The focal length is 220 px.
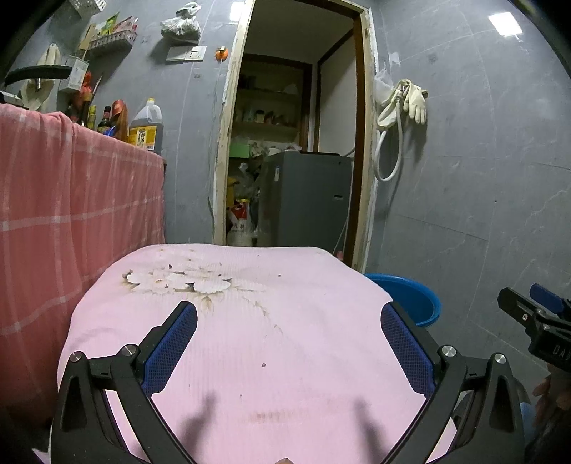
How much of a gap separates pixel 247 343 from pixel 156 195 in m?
0.625

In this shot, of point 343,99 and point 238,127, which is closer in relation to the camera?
point 343,99

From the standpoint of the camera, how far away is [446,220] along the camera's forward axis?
709 millimetres

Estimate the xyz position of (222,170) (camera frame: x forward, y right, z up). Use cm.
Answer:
(81.4, -25.7, 27.7)

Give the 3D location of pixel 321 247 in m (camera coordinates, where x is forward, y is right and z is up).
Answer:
(1.443, 0.226, -0.044)

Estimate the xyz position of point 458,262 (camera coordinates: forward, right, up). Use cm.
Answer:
(64.7, 65.7, -8.4)

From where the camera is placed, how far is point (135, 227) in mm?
464

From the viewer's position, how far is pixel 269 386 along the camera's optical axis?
13.9 centimetres

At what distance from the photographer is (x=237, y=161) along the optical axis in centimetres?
178.9

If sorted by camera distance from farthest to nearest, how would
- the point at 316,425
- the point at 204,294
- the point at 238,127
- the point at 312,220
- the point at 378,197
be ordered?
the point at 238,127, the point at 312,220, the point at 378,197, the point at 204,294, the point at 316,425

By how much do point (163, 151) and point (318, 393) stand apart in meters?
0.895

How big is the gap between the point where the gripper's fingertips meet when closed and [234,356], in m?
0.086

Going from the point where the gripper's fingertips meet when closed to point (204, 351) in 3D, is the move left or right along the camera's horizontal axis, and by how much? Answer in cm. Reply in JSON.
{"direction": "left", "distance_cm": 7.3}

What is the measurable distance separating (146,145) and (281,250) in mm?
623

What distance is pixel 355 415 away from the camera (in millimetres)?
112

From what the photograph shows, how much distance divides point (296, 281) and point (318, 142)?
1.922 m

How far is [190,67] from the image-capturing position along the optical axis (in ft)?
2.077

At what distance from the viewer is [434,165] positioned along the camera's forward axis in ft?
2.422

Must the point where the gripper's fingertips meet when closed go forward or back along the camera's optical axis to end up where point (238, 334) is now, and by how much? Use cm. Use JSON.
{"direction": "forward", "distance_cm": 6.1}

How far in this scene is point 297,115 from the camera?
2.026 m

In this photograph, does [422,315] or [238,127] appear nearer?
[422,315]

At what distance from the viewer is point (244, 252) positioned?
0.469 m

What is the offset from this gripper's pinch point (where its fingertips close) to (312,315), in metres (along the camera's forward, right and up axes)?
(0.109, 0.029, -0.051)

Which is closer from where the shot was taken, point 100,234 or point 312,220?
point 100,234

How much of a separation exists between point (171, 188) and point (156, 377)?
845mm

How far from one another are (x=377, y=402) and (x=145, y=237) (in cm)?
64.2

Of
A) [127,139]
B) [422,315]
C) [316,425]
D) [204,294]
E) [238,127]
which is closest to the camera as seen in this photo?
[316,425]
